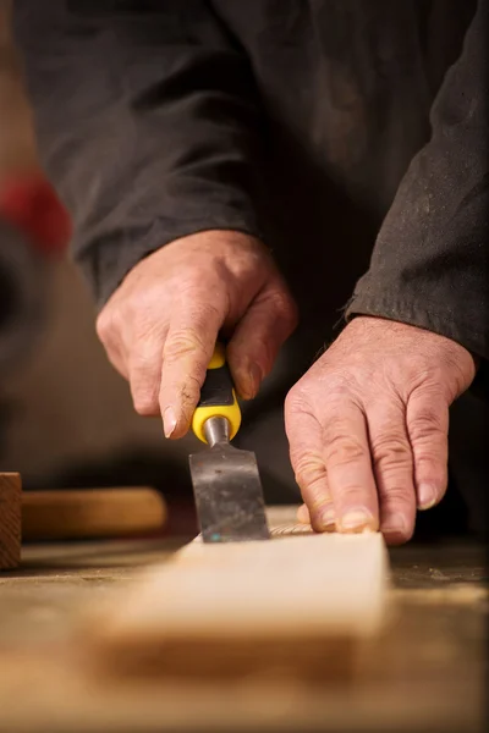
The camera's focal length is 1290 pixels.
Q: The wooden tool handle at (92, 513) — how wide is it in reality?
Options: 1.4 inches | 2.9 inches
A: 1.4 inches
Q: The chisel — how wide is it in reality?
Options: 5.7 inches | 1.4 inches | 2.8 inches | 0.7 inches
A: 1.4 inches
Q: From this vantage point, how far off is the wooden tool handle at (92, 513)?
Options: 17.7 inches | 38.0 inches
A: 38.0 inches
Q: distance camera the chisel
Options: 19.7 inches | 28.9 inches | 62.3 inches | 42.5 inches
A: 28.9 inches
